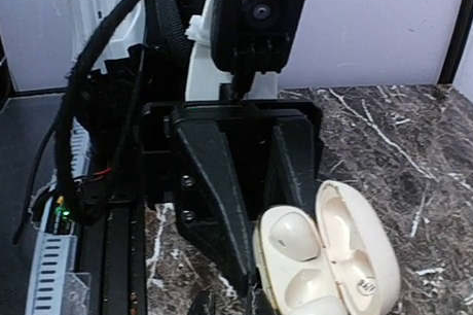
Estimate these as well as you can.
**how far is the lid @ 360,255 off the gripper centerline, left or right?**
Close to 0.041 m to the right.

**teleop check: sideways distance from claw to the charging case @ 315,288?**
0.027 m to the right to line up with the charging case @ 315,288.

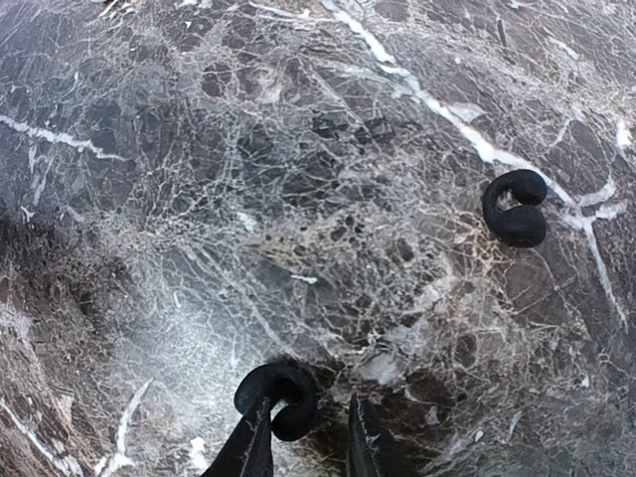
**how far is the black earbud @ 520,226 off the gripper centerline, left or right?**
Close to 0.064 m to the right.

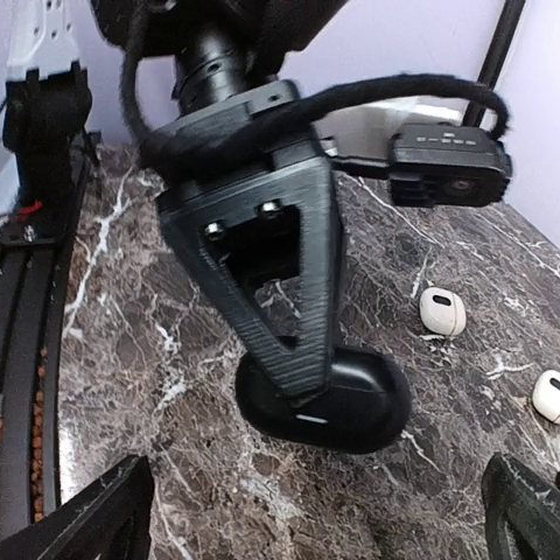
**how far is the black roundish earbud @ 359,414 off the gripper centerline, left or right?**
Close to 0.014 m to the right.

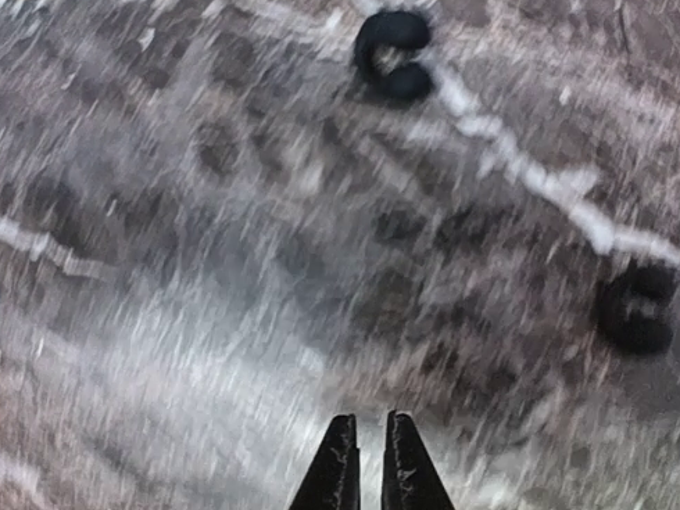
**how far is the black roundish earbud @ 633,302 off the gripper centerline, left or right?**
Close to 0.072 m to the right.

